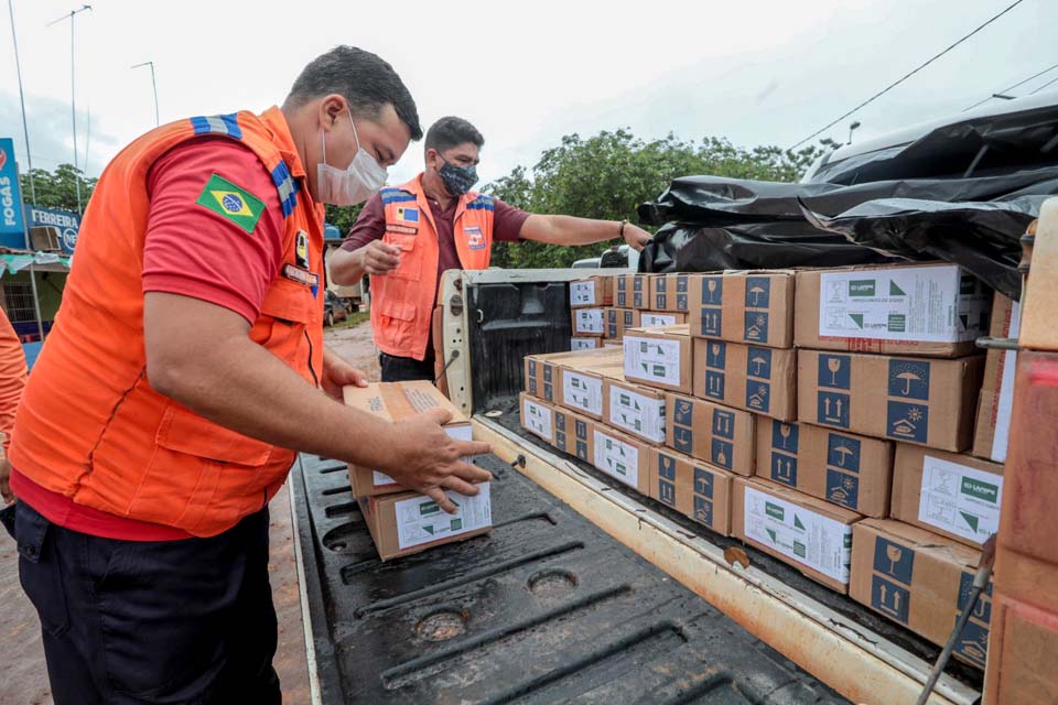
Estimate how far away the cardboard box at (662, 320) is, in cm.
250.2
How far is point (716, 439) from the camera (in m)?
1.714
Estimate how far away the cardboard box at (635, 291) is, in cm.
270.1
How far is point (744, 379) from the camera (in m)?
1.596
